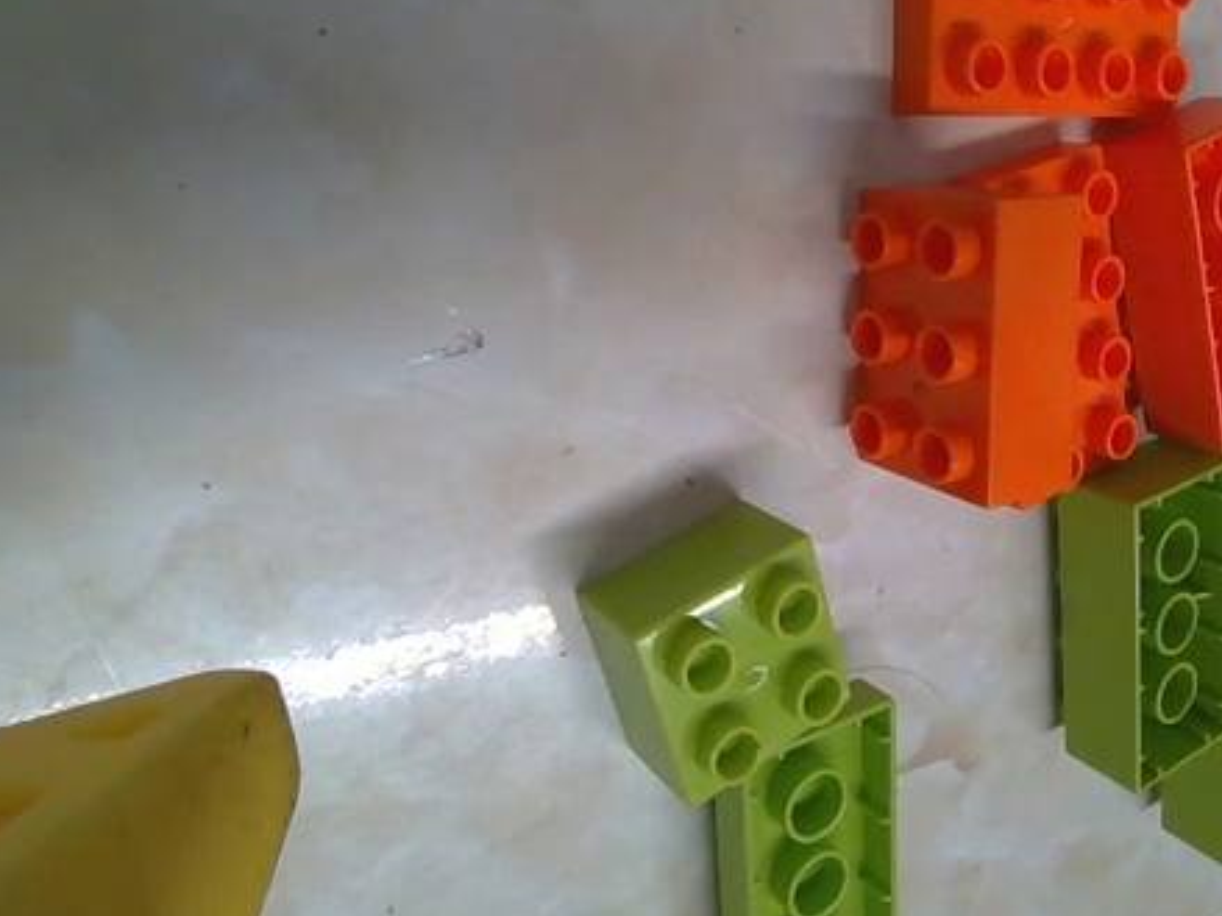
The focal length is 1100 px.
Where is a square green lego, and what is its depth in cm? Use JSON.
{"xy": [713, 630], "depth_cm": 15.7}
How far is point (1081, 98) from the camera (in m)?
0.197
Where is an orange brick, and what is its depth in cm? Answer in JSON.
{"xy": [1031, 18], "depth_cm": 18.7}
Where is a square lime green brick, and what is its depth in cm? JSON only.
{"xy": [1148, 527], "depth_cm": 21.5}
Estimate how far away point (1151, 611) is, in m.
0.217
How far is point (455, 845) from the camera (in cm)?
16.1
